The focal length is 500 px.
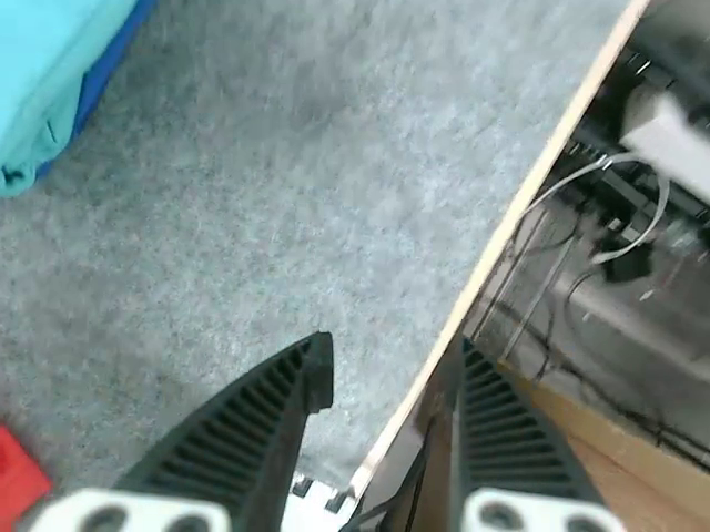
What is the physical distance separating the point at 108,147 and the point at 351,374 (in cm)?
14.0

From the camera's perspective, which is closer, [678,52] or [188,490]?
[188,490]

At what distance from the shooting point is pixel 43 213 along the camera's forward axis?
20.4cm

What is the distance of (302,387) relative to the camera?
0.377 feet

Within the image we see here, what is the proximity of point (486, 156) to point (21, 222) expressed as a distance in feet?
0.651

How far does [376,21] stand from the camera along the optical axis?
21.6cm

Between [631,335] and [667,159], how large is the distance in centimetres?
36.2

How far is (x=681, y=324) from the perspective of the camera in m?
1.034

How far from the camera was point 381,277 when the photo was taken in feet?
0.742

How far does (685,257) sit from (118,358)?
1.096m

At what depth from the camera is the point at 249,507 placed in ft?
0.256

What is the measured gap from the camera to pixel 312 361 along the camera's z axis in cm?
12.0

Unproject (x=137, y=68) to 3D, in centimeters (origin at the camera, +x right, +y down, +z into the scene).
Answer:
(-9.4, -8.1, 20.5)

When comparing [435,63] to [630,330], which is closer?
[435,63]

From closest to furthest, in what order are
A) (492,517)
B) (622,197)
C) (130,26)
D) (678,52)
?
(492,517), (130,26), (678,52), (622,197)

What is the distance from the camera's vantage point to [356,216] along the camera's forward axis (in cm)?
22.2

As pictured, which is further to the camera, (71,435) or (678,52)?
(678,52)

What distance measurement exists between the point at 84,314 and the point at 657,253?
3.479 feet

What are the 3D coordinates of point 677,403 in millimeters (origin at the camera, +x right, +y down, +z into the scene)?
(644, 287, 1048)

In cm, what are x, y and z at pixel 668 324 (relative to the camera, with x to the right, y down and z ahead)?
(61.3, 11.8, 102.9)

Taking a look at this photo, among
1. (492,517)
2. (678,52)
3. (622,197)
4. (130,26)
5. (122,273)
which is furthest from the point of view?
(622,197)

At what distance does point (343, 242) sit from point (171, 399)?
0.331 feet

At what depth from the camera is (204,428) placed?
9.2 centimetres
